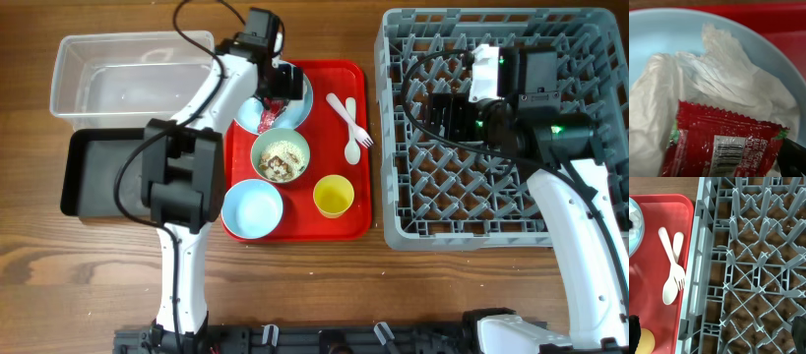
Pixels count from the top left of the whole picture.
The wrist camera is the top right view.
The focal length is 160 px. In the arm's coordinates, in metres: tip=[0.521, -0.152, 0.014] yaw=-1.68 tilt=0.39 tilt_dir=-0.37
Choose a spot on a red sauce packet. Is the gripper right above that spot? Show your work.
Red sauce packet: pixel (725, 144)
Spot straight below the gripper: (699, 145)
Gap right in the image ≈ 0.009 m
Gap up in the image ≈ 0.012 m
Image right, in the arm's axes = (cos(yaw), sin(yaw)) = (cos(-1.68), sin(-1.68)) = (-0.109, -0.994)
Image up, in the arm's axes = (-sin(yaw), cos(yaw)) = (0.994, -0.109)
Move = gap right · image right + gap up · image up = 0.009 · (-0.109, -0.994) + 0.012 · (0.994, -0.109) = (0.011, -0.010) m
Goal = tip + move = (0.521, -0.152) + (0.011, -0.010) = (0.532, -0.162) m
Distance to move = √(0.011² + (-0.010)²) = 0.015 m
Lined up (within 0.02 m)? 0.015 < 0.02, so yes
